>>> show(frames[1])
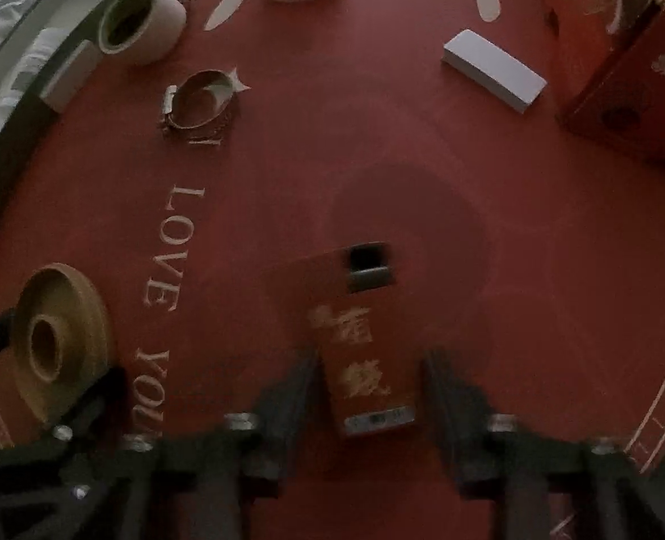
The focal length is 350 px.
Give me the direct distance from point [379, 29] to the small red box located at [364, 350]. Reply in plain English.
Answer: The estimated distance from the small red box located at [364, 350] to point [379, 29] is 0.159 meters.
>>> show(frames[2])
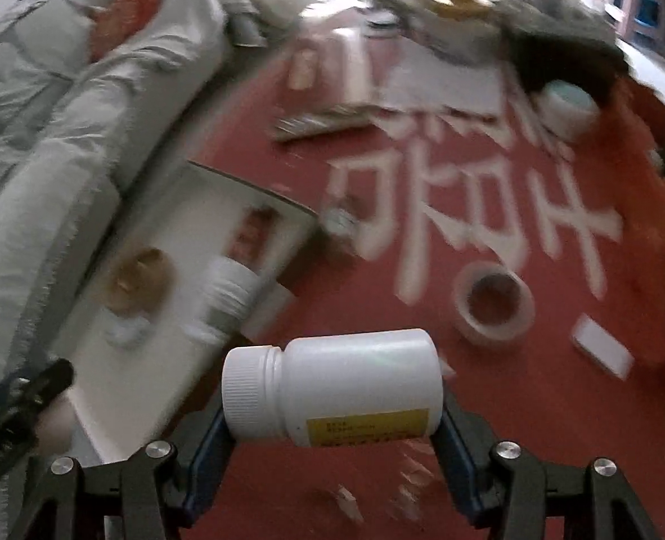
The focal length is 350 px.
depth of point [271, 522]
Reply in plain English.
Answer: Measured from the camera, point [271, 522] is 0.200 meters away.
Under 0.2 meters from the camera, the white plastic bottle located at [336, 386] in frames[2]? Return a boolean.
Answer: True
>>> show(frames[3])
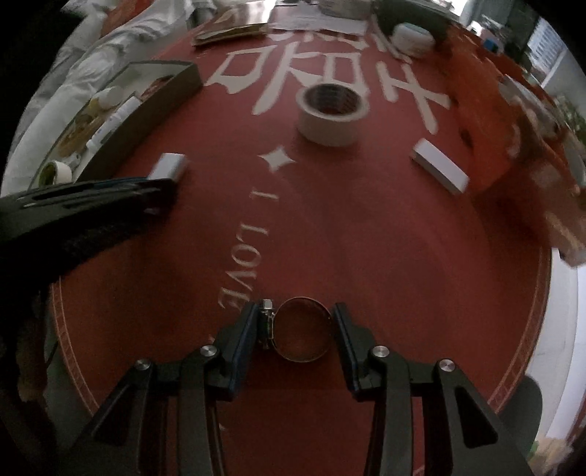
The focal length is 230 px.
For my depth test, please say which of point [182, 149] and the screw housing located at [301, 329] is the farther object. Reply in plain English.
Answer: Of point [182, 149] and the screw housing located at [301, 329], the one sitting further away is point [182, 149].
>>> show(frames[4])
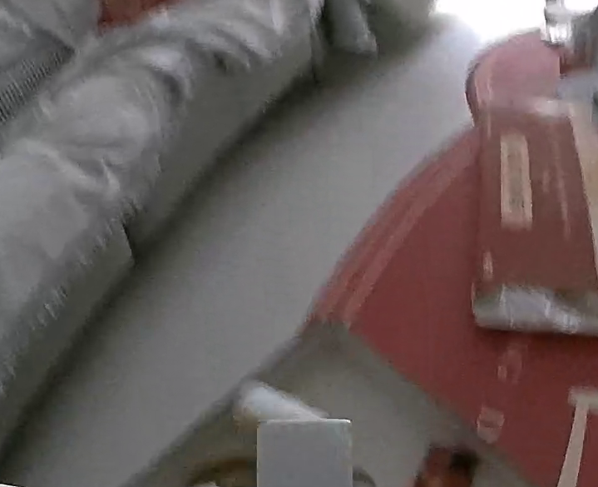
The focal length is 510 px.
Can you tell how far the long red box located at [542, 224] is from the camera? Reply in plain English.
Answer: The distance from the camera to the long red box located at [542, 224] comes out to 0.386 meters.
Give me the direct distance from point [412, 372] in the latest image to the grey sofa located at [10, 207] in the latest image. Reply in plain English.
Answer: The Euclidean distance from point [412, 372] in the latest image to the grey sofa located at [10, 207] in the latest image measures 0.749 meters.
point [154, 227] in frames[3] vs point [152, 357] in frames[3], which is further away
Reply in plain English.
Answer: In terms of distance to the camera, between point [154, 227] in frames[3] and point [152, 357] in frames[3] the larger belongs to point [154, 227] in frames[3].
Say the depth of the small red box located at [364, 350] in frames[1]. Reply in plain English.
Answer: Along the camera's viewing axis, the small red box located at [364, 350] in frames[1] is 0.118 meters out.
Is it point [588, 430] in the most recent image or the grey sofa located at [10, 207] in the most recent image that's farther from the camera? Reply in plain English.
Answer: Of point [588, 430] in the most recent image and the grey sofa located at [10, 207] in the most recent image, the more remote from the camera is the grey sofa located at [10, 207] in the most recent image.
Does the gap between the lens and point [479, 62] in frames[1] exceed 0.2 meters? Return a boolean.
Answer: False
